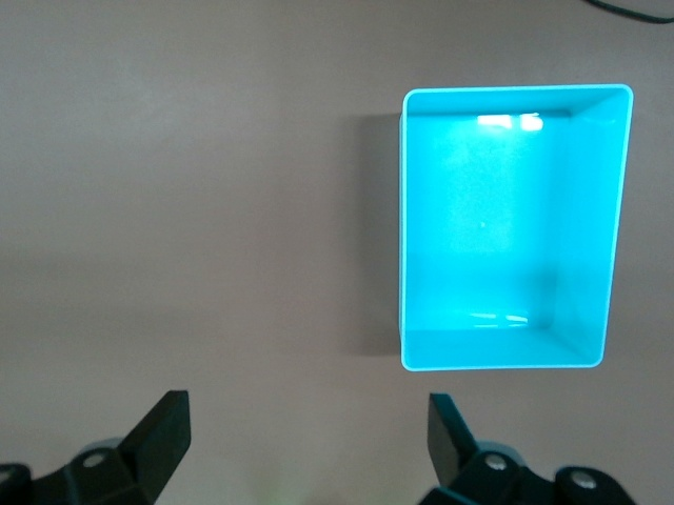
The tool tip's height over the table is 16 inches.
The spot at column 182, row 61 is 0 inches above the table.
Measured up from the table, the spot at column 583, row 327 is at 3 inches.
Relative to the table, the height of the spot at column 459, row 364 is 4 inches.
